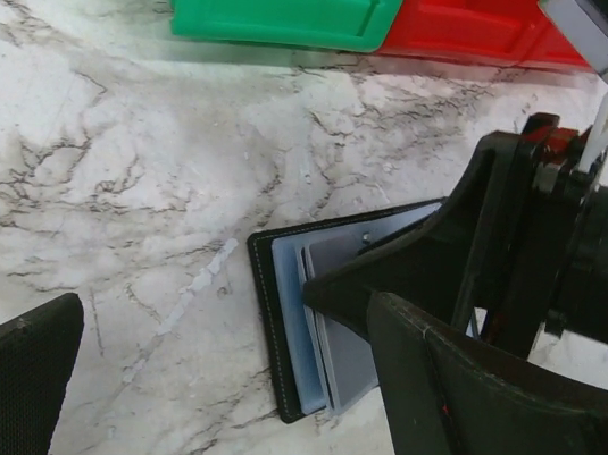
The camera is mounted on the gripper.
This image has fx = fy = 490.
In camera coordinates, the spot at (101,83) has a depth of 229 millimeters.
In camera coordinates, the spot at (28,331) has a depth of 105 millimeters.
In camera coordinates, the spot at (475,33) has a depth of 313 millimeters.
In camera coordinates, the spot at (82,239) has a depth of 219 millimeters.
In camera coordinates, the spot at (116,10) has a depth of 236 millimeters.
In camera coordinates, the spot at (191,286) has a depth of 245 millimeters.
